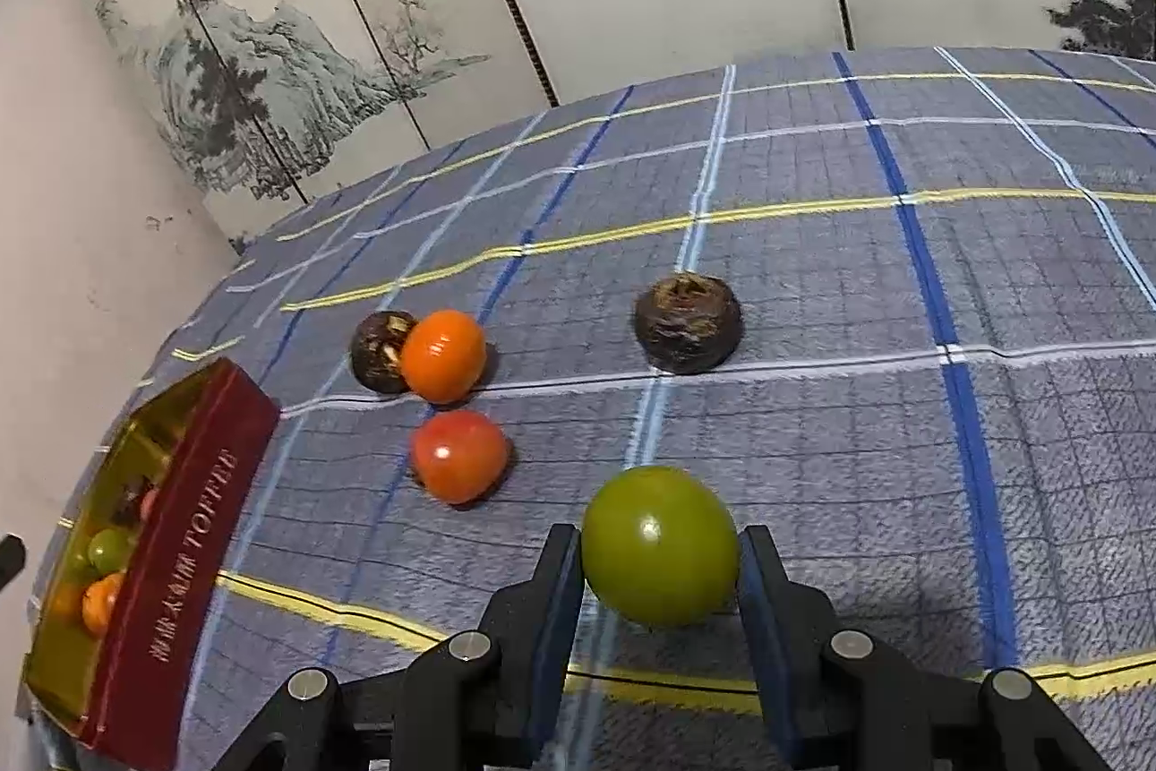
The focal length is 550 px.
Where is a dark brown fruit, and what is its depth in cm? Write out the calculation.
Location: (689, 315)
Edges: (642, 345), (735, 298)
Span in pixels = √((735 − 642)² + (345 − 298)²) = 104 px
Actual span ≈ 3.7 cm
Depth = focal length × actual span ÷ span in pixels = 550 × 3.7 ÷ 104 = 19.6 cm
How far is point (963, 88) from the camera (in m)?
0.323
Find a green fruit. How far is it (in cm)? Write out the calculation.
Location: (659, 542)
Edges: (660, 466), (660, 625)
Span in pixels = 625 − 466 = 159 px
Actual span ≈ 3.4 cm
Depth = focal length × actual span ÷ span in pixels = 550 × 3.4 ÷ 159 = 11.8 cm
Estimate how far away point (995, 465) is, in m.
0.138
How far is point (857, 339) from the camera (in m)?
0.187
